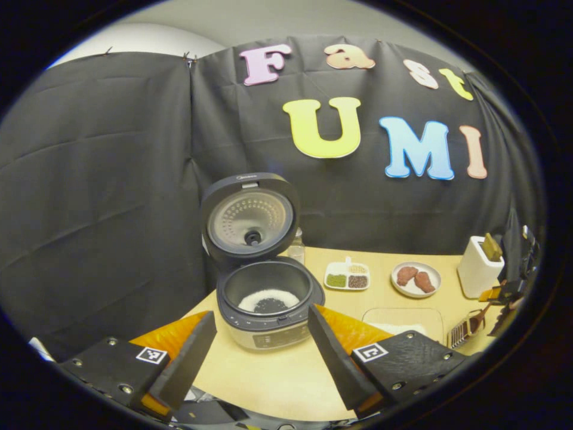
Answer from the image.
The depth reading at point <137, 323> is 23.4 in.
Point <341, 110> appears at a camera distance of 29.0 in.
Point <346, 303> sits 21.7 in from the camera.
